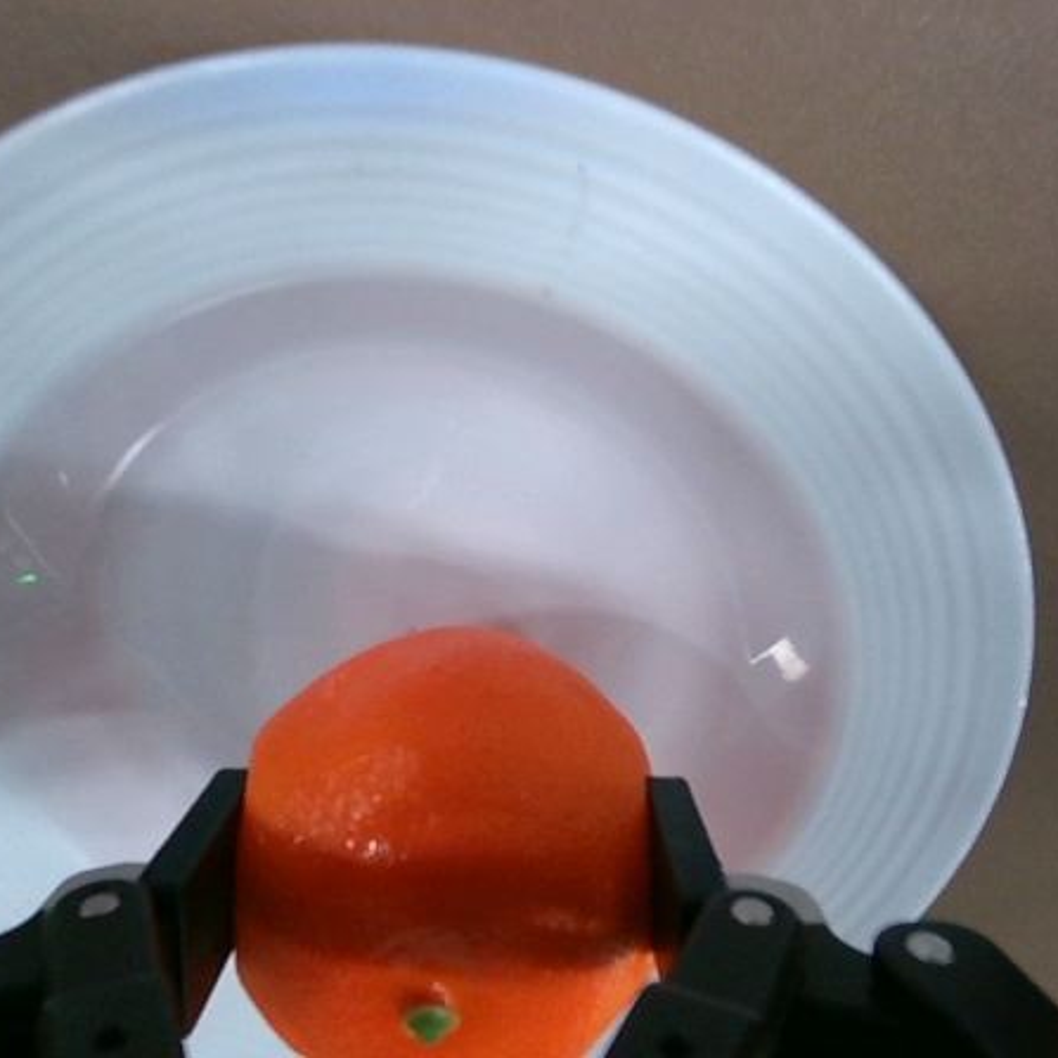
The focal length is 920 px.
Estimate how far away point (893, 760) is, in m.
0.180
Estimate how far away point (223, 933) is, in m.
0.136
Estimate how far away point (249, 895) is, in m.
0.133
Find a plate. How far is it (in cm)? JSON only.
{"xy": [282, 358], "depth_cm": 16.3}
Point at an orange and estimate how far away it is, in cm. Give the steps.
Position in the image: (446, 831)
Edges: (242, 842), (647, 842)
Apparent size = 647 - 242 = 405 px
Actual size ≈ 6.0 cm
Depth = focal length * actual size / apparent size = 920 * 6.0 / 405 = 13.6 cm
